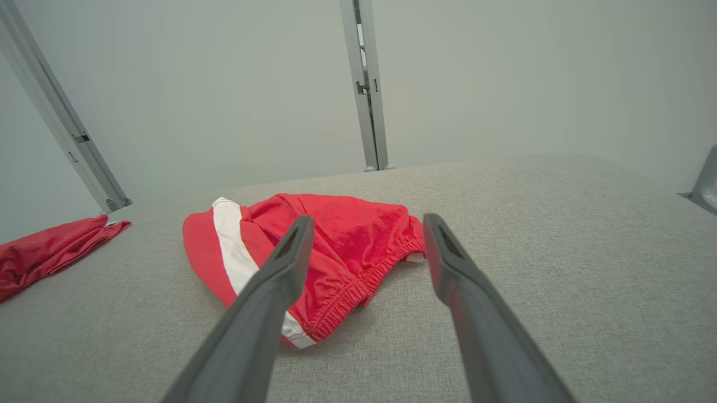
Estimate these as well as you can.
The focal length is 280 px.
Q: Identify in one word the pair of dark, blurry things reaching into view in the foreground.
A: Gripper
Q: distance from camera to the spot at column 166, row 375?
A: 9.7 in.
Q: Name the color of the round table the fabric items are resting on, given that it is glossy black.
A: It's not black; it's light grey.
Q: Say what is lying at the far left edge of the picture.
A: A piece of red fabric
Q: At what distance from the camera does the spot at column 348, row 235 appear?
A: 12.3 in.
